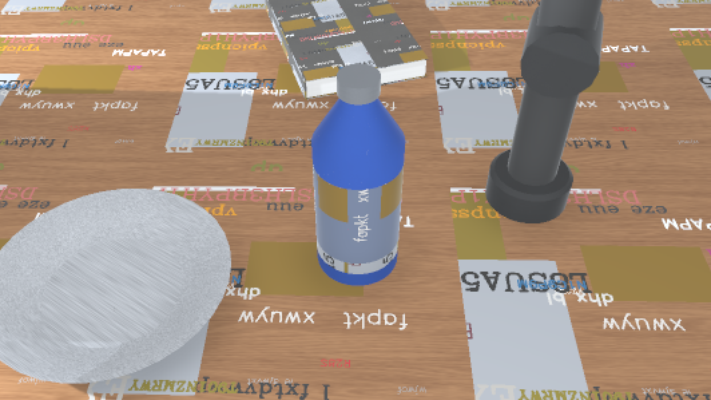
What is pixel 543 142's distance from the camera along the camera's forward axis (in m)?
0.570

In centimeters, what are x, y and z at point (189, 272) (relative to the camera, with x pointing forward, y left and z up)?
(56.7, 14.0, -6.1)

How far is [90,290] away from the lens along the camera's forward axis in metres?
0.555

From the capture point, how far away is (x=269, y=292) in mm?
561

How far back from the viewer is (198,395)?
491mm

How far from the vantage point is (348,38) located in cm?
80.1

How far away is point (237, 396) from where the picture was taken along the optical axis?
1.611 ft

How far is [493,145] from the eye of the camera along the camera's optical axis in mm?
698

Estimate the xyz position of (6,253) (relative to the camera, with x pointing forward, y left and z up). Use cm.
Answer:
(56.0, 29.5, -4.5)

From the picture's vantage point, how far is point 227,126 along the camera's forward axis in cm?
72.1

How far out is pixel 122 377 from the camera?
501 mm

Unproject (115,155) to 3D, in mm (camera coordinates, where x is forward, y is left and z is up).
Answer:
(687, 245, 45)
